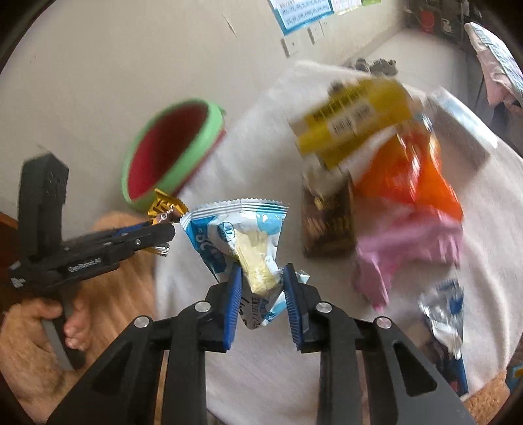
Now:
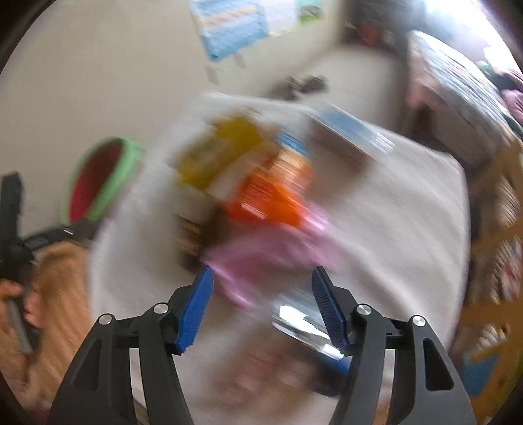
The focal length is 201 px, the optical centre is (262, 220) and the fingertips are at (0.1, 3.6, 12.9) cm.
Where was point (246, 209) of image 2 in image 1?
[396, 187]
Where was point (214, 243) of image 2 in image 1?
[347, 225]
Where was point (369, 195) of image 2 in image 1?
[482, 191]
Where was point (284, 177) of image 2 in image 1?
[429, 155]
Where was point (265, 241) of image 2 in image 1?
[417, 226]
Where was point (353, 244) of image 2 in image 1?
[473, 241]
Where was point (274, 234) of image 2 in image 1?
[426, 219]
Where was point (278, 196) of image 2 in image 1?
[428, 176]
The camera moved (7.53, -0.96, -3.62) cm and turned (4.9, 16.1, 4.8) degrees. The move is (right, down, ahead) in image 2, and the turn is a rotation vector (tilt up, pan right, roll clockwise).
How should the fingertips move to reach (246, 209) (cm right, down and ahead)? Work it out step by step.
Same point in image 1: (396, 187)
Lens distortion: too large to triangulate
Depth ~ 18.1 cm
Right of the camera = (x - centre x) * depth / focal length = (246 - 262) * 18.1 / 201 = -1.4 cm
Down from the camera = (y - centre y) * depth / focal length = (209 - 220) * 18.1 / 201 = -1.0 cm
From the fingertips = (right, down, depth) - fingertips = (-1.4, -1.0, 18.1) - (0.1, 3.6, 12.9) = (-1.5, -4.6, 5.2) cm
If I closed now, would that point be between the fingertips? no
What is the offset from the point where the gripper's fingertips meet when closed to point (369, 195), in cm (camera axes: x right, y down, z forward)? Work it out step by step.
Same point in image 1: (482, 191)
Lens distortion: too large to triangulate
Depth ~ 22.5 cm
Right of the camera ~ 13.4 cm
Down from the camera ~ -3.1 cm
From the fingertips = (right, down, depth) - fingertips = (13.4, -3.1, 22.5) - (0.1, 3.6, 12.9) = (13.3, -6.7, 9.6) cm
If I closed now, would that point be between the fingertips? no
